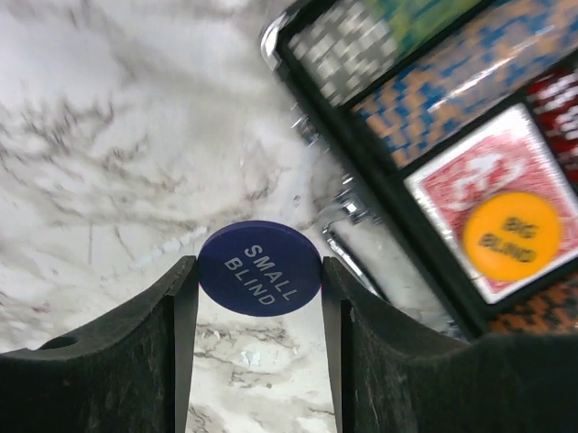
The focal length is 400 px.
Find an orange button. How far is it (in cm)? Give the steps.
Pixel: (511, 235)
Endpoints: (468, 257), (557, 213)
Size in pixels = √((557 - 468)² + (257 - 213)²) = 99 px
True size ≈ 4.8 cm
Depth = focal length · true size / size in pixels = 400 · 4.8 / 99 = 19.4 cm
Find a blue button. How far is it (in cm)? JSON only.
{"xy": [257, 258], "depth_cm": 14.4}
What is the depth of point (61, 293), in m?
0.276
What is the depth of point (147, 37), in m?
0.222
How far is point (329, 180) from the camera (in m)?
0.238
